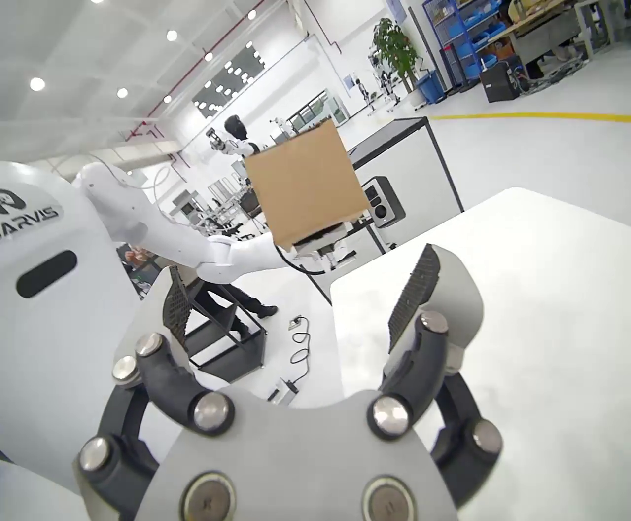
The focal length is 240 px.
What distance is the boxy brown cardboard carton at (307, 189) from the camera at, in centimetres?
Approx. 18.3 cm
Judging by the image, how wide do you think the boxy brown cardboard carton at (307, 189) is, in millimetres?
Approx. 77 mm
